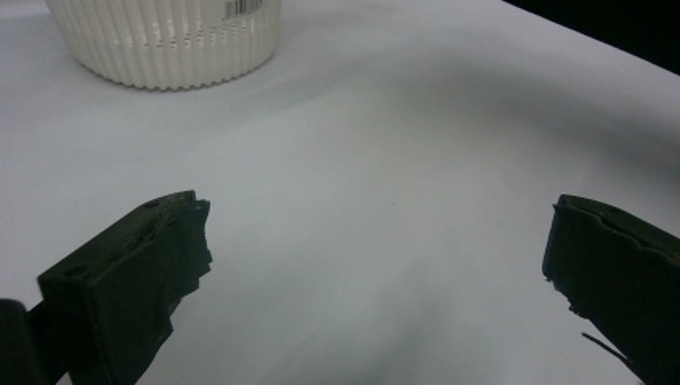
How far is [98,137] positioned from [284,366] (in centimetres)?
16.2

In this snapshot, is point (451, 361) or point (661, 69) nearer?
point (451, 361)

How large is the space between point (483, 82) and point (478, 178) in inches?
5.61

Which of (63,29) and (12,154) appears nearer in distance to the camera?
(12,154)

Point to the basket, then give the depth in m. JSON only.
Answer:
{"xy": [169, 40], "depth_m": 0.205}

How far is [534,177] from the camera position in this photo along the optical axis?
0.786 feet

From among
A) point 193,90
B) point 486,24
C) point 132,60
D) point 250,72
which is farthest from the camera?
point 486,24

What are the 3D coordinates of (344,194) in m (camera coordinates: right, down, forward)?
(0.002, 0.001, 0.197)

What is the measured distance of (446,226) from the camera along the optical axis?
194mm

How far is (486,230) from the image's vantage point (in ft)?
0.649

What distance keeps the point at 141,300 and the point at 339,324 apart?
0.097m

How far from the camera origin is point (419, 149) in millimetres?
238

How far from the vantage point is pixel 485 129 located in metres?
0.271

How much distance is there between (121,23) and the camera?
0.194m

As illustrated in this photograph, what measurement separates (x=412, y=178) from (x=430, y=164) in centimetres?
2.2

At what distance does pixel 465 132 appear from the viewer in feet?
0.861

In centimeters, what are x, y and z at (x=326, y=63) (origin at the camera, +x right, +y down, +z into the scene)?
(-1.2, -11.1, 29.7)

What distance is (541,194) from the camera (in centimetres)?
22.8
